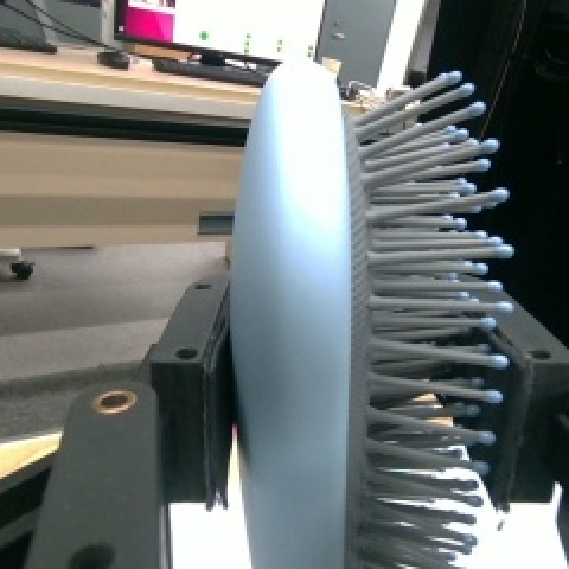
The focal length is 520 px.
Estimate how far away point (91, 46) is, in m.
1.482
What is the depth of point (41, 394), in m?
1.261
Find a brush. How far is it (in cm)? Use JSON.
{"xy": [344, 480], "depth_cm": 7.2}
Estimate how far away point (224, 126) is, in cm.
96.5
